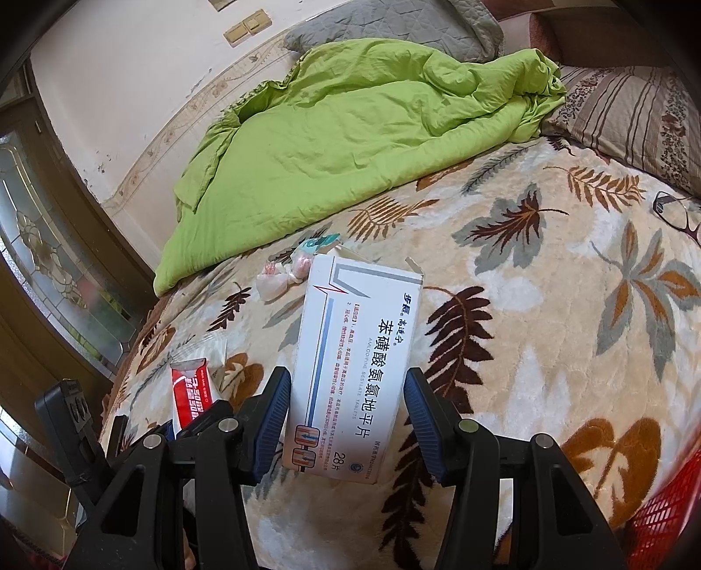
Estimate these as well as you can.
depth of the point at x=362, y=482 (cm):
11
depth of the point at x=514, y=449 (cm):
7
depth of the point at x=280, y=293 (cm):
39
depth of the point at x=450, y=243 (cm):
29
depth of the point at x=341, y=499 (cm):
15
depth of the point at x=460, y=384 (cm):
17
